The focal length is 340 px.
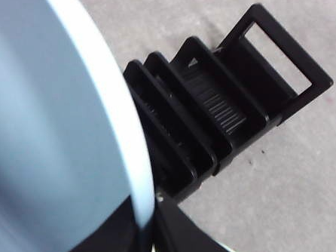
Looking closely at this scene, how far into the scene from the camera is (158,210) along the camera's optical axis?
4.29 inches

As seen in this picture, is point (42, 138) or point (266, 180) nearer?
point (42, 138)

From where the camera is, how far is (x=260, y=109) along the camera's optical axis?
304 millimetres

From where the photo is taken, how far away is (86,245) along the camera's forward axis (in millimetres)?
86

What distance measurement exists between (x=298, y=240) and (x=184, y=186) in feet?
0.534

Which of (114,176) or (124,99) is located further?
(114,176)

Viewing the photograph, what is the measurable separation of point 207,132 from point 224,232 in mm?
104

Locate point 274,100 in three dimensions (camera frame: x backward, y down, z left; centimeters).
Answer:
(-39.3, -2.8, -11.9)

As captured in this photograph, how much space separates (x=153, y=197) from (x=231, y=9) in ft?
1.451

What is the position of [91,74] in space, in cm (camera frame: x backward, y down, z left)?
(-8.7, -1.3, 2.0)

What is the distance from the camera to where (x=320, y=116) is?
45.5 centimetres

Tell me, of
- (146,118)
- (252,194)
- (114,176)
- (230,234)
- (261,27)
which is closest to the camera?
(114,176)

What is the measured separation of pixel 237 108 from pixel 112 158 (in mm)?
219

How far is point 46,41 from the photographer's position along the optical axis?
0.382 feet

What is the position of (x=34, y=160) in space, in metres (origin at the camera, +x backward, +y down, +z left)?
(-0.144, 0.015, 0.057)

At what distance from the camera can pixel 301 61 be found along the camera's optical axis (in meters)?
0.371

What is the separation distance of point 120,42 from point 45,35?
275 millimetres

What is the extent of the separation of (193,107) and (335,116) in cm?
27.4

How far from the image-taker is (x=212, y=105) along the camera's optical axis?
31.4 centimetres

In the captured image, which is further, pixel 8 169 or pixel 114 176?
pixel 8 169

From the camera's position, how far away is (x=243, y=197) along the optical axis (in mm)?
344

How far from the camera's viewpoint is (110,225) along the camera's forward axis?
0.320 feet

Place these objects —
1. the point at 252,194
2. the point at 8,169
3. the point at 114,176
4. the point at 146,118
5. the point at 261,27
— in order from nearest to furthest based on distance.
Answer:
the point at 114,176
the point at 8,169
the point at 146,118
the point at 252,194
the point at 261,27
